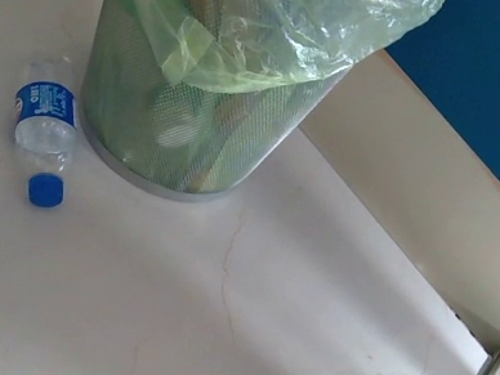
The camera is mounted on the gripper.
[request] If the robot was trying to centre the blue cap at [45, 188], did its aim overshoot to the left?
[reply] No
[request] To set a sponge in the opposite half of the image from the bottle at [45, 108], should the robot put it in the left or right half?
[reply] Right
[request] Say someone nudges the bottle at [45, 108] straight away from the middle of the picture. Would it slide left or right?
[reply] Left
